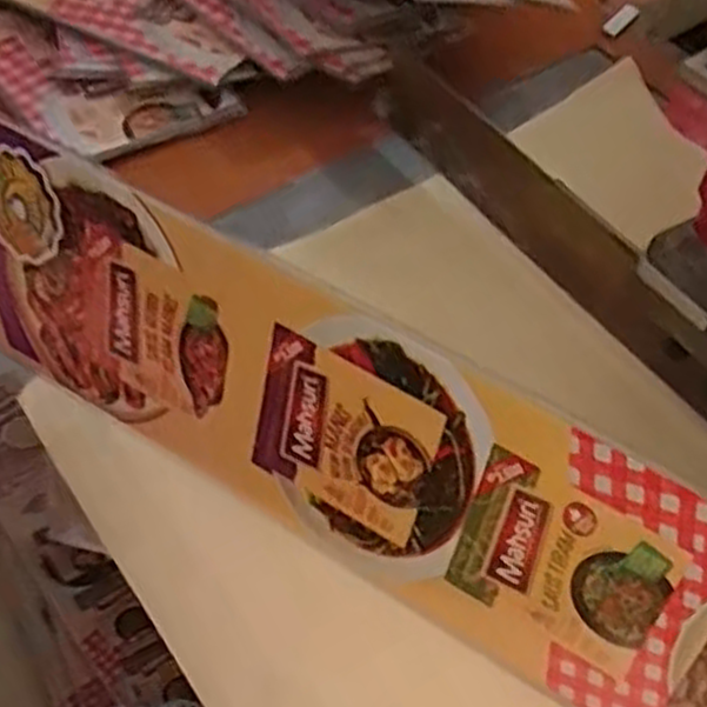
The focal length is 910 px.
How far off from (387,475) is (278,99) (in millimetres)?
341

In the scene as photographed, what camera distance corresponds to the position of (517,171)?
0.519m

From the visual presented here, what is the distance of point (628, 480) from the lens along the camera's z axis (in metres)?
0.323

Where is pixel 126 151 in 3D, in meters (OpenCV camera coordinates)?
(-0.143, -0.126, 0.624)

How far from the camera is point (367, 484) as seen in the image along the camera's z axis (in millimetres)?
399

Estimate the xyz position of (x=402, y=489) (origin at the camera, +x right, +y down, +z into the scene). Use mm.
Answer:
(22, 60, 391)

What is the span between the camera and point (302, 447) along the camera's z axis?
0.417m

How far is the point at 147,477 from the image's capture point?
18.81 inches

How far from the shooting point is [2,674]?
1.117 metres

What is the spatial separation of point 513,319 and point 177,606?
0.341 metres

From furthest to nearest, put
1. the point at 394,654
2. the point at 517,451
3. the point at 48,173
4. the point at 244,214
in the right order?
1. the point at 244,214
2. the point at 48,173
3. the point at 394,654
4. the point at 517,451

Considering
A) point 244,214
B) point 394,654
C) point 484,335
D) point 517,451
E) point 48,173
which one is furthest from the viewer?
point 484,335

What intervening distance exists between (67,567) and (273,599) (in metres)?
0.830

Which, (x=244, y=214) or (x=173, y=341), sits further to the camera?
(x=244, y=214)

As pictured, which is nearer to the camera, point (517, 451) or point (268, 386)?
point (517, 451)

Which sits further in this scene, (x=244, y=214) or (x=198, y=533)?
(x=244, y=214)

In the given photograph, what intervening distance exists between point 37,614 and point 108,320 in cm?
81.9

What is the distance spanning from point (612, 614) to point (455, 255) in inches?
13.44

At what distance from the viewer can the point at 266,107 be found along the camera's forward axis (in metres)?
0.648

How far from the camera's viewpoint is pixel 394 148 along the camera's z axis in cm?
62.3

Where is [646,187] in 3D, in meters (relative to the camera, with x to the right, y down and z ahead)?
(0.201, -0.111, 0.626)

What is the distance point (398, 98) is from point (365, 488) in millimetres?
304

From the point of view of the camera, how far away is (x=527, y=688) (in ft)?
1.253
